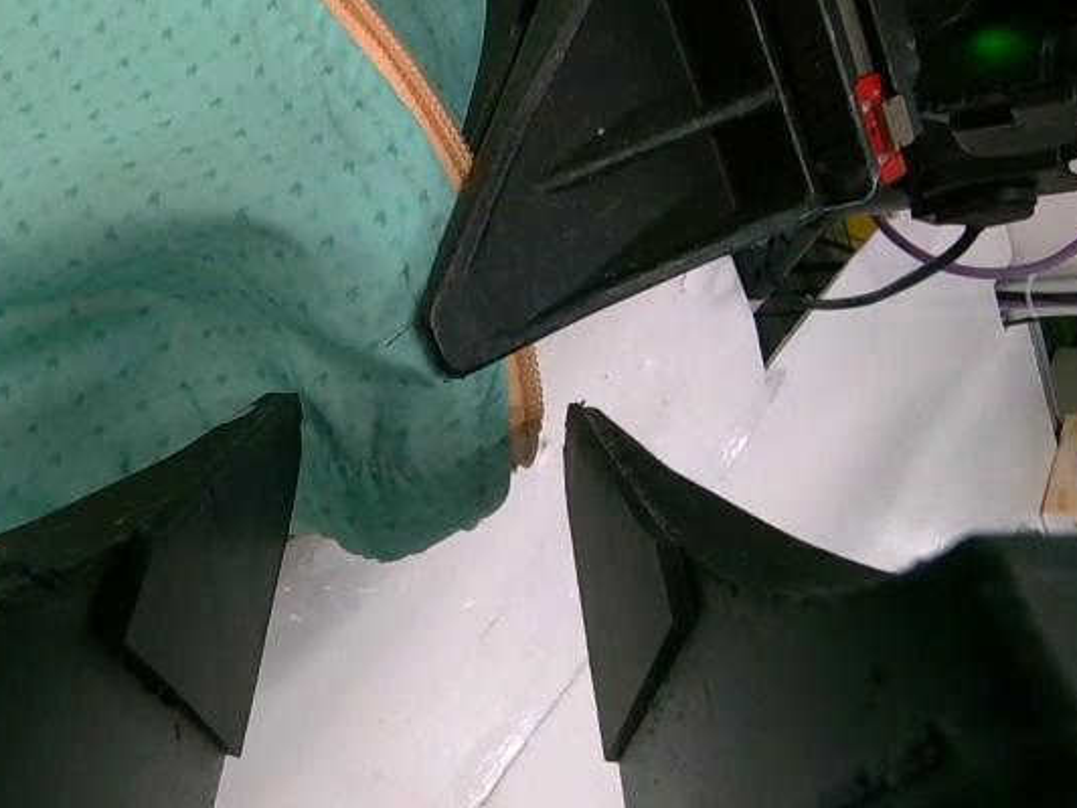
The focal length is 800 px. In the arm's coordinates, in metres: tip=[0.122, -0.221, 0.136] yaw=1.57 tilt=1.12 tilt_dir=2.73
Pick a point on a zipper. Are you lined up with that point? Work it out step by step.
Zipper: at (529, 393)
Where the gripper would land, going straight down: (427, 418)
Error right in the picture ≈ 0.012 m
Error up in the picture ≈ 0.005 m
Picture right, in the arm's axes = (cos(yaw), sin(yaw)) = (cos(1.57), sin(1.57)) = (0.001, 1.000)
Picture up, in the arm's axes = (-sin(yaw), cos(yaw)) = (-1.000, 0.001)
Move = error right · picture right + error up · picture up = 0.012 · (0.001, 1.000) + 0.005 · (-1.000, 0.001) = (-0.005, 0.012) m
Goal = tip + move = (0.122, -0.221) + (-0.005, 0.012) = (0.117, -0.209) m
Length of the move = √((-0.005)² + 0.012²) = 0.013 m
Lined up (within 0.02 m)? 0.013 < 0.02, so yes
